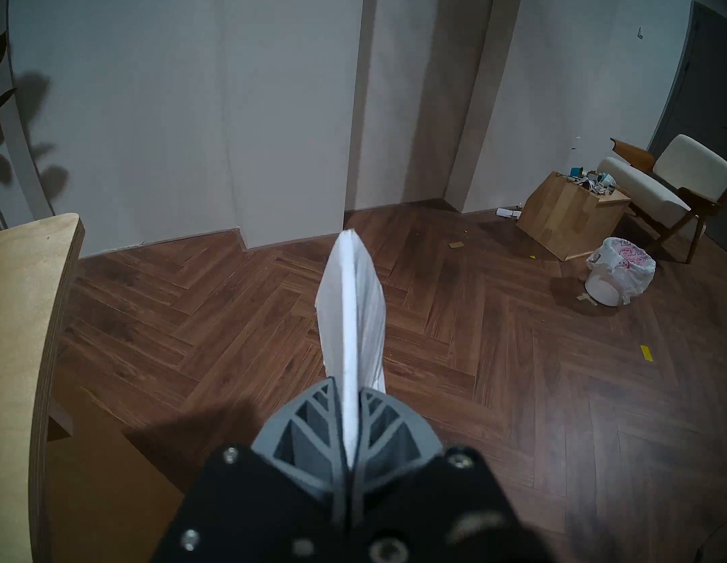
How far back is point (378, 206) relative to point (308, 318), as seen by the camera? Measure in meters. 0.73 metres
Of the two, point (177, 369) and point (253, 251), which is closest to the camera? point (177, 369)
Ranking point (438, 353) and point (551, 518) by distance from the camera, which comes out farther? point (438, 353)
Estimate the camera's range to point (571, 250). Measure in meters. 1.73 metres
